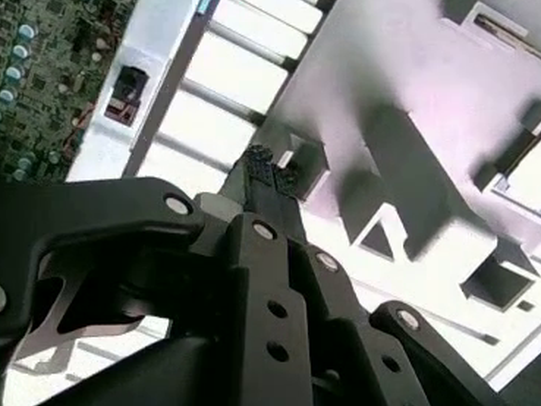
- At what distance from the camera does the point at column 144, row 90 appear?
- 18.8 cm
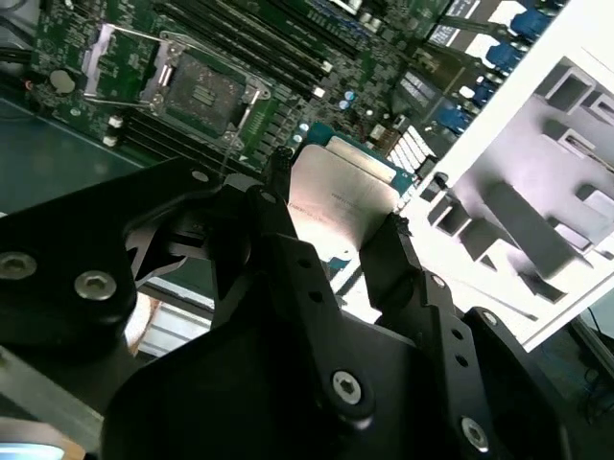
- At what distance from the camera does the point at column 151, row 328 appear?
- 53.1 cm
